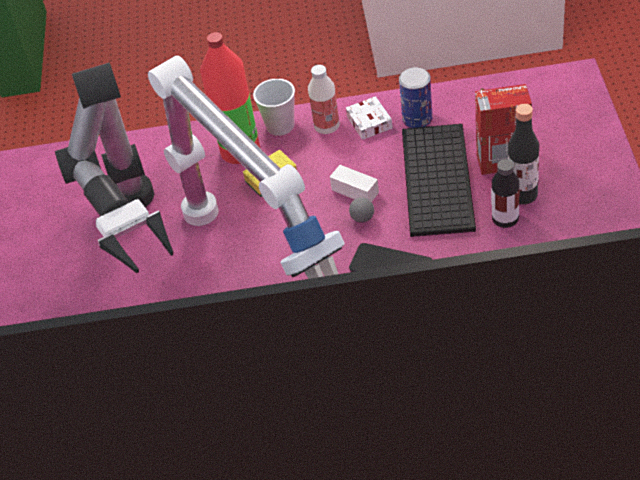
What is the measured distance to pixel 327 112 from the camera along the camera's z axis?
254.8cm

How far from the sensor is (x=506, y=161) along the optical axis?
2.269 meters

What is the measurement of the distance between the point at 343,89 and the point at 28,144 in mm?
1026

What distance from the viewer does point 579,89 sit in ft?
8.514

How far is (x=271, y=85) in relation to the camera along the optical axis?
259.1cm

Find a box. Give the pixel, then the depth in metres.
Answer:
(496, 123), 2.354 metres

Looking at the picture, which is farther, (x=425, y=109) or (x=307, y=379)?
(x=425, y=109)

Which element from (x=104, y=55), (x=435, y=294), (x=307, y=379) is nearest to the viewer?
(x=435, y=294)

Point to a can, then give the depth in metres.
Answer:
(415,97), 2.499 metres

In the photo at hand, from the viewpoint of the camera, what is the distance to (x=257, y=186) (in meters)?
2.470

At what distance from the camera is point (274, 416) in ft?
7.146

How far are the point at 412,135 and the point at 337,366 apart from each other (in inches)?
25.72

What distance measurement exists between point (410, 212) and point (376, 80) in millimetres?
1524

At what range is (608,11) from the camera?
12.937 feet

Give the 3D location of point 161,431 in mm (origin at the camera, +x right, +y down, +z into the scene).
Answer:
(-288, 348, 2176)

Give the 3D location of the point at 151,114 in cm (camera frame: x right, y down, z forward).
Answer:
(-54.4, -40.5, 386.5)

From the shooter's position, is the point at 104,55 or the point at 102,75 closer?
the point at 102,75

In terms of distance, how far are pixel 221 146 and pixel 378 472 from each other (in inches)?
29.74

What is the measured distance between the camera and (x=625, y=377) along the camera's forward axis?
2.203m
